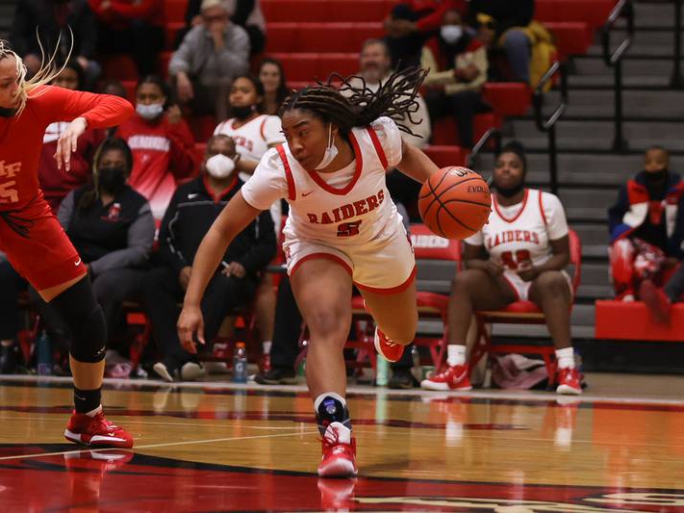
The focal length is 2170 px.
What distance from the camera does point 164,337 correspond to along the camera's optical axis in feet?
46.2

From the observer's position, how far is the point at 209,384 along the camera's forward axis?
13582mm

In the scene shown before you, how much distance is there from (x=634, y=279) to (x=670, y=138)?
354 cm

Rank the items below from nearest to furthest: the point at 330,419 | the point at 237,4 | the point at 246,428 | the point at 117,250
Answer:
the point at 330,419
the point at 246,428
the point at 117,250
the point at 237,4

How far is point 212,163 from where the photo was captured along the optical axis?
14.1 meters

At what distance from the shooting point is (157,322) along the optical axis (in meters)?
14.2

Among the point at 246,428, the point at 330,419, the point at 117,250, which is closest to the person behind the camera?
the point at 330,419

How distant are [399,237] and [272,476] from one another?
1714 millimetres

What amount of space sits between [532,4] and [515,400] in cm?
752

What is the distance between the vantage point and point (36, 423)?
939cm

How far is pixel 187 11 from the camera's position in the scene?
19592mm

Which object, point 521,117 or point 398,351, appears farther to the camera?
point 521,117

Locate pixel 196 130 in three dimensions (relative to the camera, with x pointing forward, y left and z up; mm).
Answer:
(18335, 1229, 1067)

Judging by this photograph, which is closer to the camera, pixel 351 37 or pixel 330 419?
pixel 330 419

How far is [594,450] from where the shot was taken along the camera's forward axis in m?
8.29

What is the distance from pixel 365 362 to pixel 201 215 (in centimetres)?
145

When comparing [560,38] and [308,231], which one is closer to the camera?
[308,231]

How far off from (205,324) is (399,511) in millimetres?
8188

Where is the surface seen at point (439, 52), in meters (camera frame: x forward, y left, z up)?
(18.53, -0.83, 1.75)

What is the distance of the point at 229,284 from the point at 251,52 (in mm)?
5514

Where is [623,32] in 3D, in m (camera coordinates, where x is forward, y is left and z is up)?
(20.40, -2.66, 2.11)

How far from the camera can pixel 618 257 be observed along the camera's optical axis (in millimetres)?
15143

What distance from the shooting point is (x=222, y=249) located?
25.0 ft
